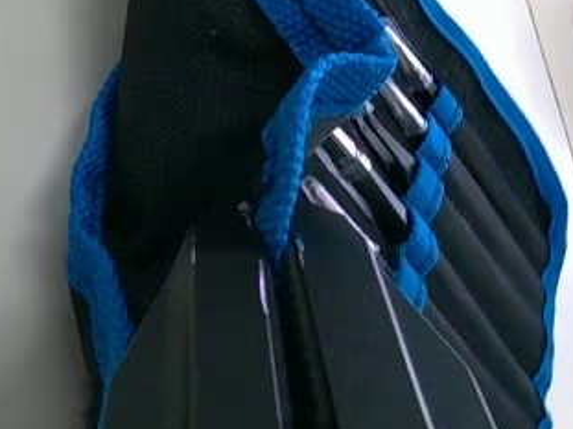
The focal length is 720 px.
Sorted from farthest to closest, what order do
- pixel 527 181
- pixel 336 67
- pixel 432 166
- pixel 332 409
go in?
pixel 527 181 > pixel 432 166 > pixel 336 67 > pixel 332 409

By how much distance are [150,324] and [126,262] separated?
0.119 ft

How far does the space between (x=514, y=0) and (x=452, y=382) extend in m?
0.28

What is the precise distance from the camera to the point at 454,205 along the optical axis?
0.18 meters

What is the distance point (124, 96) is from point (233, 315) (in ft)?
0.17

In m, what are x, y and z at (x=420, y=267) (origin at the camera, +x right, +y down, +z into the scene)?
(0.028, 0.011, 0.160)

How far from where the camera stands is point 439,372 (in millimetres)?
67

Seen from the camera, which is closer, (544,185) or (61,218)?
(61,218)

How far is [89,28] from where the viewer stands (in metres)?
0.12

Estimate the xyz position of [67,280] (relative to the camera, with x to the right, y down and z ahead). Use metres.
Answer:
(-0.033, 0.010, 0.107)

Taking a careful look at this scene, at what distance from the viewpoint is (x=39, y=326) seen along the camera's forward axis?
102 millimetres

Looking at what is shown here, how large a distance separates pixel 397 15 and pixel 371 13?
0.09 metres

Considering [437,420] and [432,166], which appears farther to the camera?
[432,166]

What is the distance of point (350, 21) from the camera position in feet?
0.33

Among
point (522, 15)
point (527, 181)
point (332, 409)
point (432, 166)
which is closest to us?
point (332, 409)

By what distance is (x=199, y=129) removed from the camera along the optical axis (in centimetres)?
10.3

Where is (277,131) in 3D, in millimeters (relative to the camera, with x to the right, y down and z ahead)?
(-1, -10, 89)

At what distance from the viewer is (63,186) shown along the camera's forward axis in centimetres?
11.0

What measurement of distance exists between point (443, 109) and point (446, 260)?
0.136ft

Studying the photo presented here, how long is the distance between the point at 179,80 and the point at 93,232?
0.03 metres

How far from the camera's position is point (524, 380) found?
191 millimetres

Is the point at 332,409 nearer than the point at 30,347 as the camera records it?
Yes

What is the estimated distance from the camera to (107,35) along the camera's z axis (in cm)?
12.4
